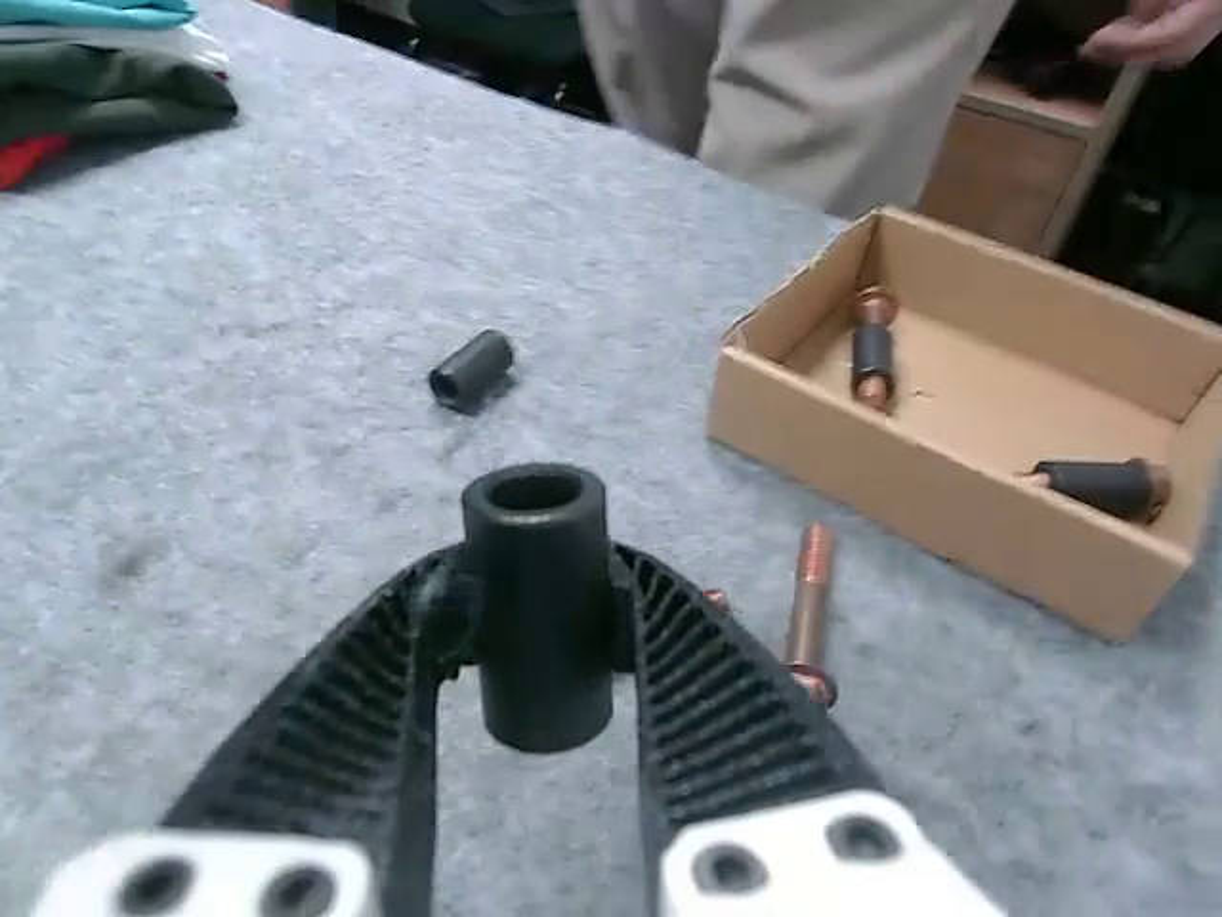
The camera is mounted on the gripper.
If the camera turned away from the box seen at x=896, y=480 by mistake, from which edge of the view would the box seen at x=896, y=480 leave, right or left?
Right

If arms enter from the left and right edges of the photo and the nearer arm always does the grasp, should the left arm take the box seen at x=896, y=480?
No

